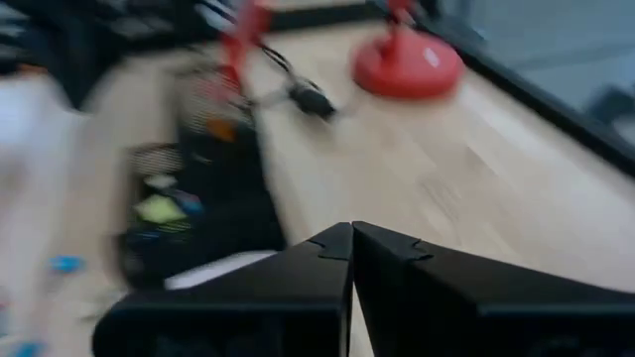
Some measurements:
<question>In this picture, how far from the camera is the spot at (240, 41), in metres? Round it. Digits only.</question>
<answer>0.22</answer>
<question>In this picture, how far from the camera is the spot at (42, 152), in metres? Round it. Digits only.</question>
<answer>0.32</answer>
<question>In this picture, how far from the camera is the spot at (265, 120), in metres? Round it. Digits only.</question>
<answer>0.36</answer>
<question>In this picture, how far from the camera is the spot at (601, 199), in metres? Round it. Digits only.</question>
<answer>0.28</answer>
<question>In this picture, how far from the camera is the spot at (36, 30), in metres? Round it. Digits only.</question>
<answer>0.27</answer>
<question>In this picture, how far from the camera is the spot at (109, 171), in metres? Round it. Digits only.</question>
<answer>0.30</answer>
